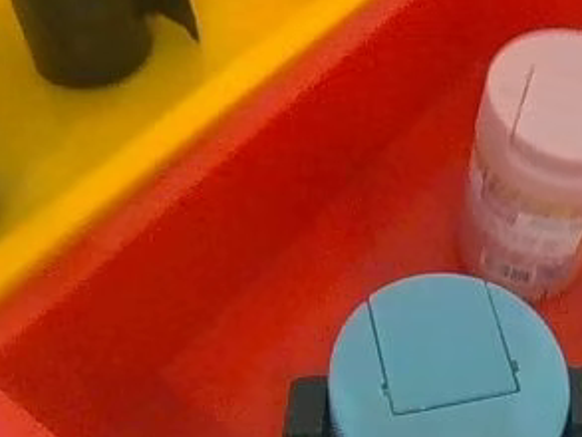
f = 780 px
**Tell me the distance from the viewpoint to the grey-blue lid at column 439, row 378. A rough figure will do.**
15 cm

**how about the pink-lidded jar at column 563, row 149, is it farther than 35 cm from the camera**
No

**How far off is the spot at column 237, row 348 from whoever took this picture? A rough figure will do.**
26 cm

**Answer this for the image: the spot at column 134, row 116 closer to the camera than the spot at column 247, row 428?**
No

